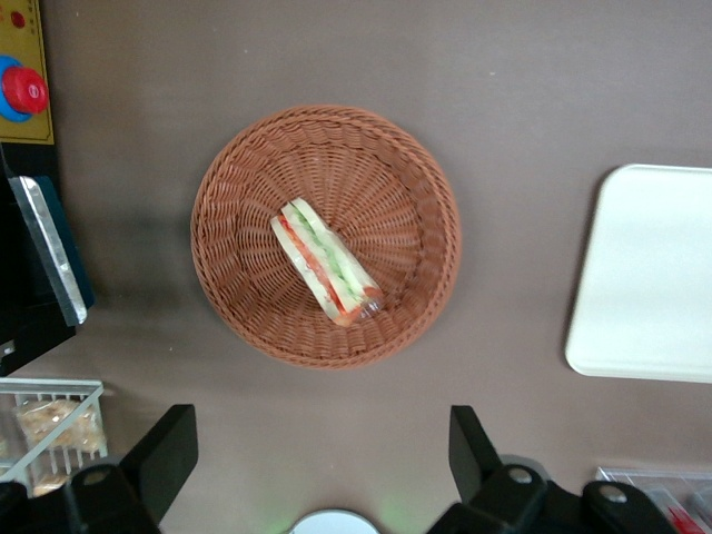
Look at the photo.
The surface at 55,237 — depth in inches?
16.5 in
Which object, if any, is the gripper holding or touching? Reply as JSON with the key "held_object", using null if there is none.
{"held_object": null}
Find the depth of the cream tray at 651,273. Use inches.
20.5 in
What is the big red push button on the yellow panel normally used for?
Stopping a machine in an emergency
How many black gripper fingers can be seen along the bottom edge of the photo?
Two
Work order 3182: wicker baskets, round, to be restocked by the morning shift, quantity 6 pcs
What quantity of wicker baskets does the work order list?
6 pcs
